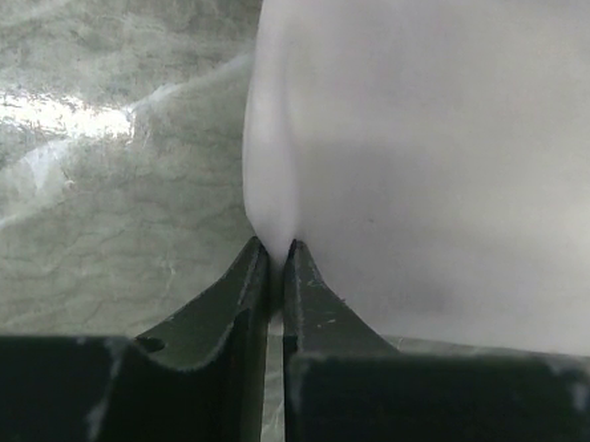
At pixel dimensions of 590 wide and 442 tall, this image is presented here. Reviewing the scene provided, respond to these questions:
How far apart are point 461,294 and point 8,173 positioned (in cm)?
13.5

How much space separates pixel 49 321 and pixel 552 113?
0.510 ft

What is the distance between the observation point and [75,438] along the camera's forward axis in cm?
3.2

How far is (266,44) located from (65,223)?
2.87 inches

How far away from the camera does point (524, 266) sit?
161 mm

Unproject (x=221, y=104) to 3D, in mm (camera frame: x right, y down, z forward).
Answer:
(-19, -30, 133)

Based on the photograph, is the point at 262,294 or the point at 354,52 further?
the point at 354,52

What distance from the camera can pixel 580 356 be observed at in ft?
0.613

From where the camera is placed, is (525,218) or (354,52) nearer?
(354,52)

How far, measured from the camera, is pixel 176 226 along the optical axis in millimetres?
147

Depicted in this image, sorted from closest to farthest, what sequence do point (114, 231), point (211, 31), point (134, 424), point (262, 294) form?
point (134, 424) < point (262, 294) < point (211, 31) < point (114, 231)

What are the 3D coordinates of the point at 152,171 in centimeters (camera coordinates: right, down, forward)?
(-3.8, -1.3, 13.9)

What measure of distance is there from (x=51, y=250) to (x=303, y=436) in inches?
5.23

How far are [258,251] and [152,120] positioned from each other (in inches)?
1.71

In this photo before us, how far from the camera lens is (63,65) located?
12.4 centimetres

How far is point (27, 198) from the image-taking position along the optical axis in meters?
0.138

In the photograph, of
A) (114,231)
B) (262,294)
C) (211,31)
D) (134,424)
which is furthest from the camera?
(114,231)

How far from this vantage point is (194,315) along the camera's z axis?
92 millimetres

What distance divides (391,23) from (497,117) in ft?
0.131

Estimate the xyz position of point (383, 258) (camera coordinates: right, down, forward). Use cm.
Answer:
(2.6, 1.1, 15.5)

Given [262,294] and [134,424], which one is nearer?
[134,424]

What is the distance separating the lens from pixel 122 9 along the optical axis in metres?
0.120

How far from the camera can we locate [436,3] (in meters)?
0.122
